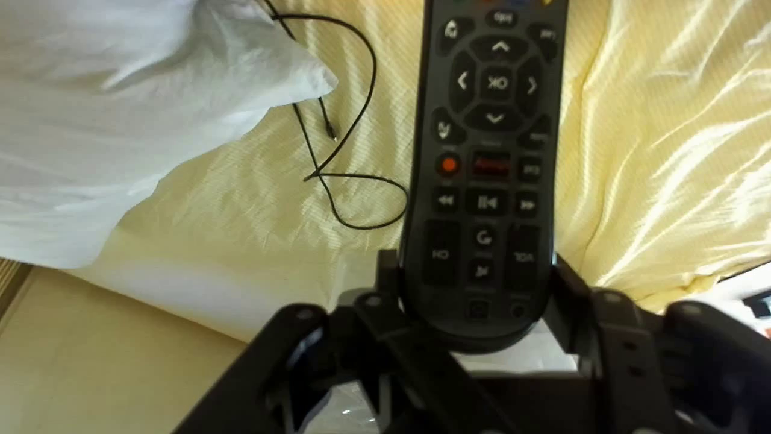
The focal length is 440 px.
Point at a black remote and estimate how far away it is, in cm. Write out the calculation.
Position in the image: (485, 181)
Opposite edges: (412, 170), (554, 178)
Size in the image = √((554 - 412)² + (178 - 170)²) = 142 px
True size ≈ 4.4 cm
Depth = focal length · true size / size in the image = 440 · 4.4 / 142 = 13.6 cm
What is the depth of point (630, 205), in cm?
78.3
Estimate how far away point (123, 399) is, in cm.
105.0
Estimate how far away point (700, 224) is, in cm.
82.6
